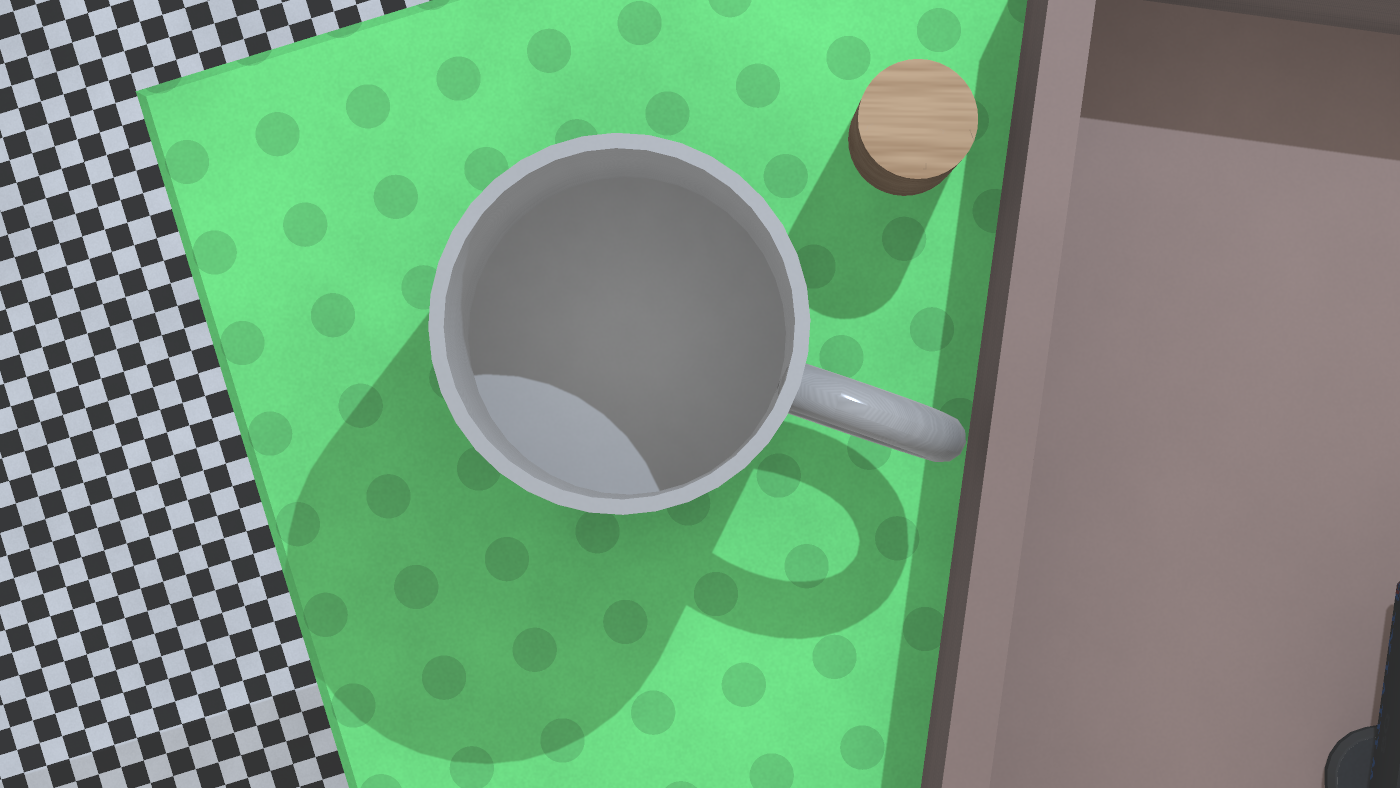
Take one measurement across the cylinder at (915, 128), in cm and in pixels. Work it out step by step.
Actual size: about 2.4 cm
Opposite edges: (860, 101), (965, 154)
Size in the image = sqrt((965 - 860)^2 + (154 - 101)^2) = 118 px
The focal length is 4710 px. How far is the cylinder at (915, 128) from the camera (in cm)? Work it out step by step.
Distance = focal length * actual size / size in the image = 4710 * 2.4 / 118 = 95.8 cm
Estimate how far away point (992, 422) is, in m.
0.949
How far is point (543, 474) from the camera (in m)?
0.986
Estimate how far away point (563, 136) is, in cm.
102.5
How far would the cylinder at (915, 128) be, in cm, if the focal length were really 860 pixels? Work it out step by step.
Distance = focal length * actual size / size in the image = 860 * 2.4 / 118 = 17.5 cm
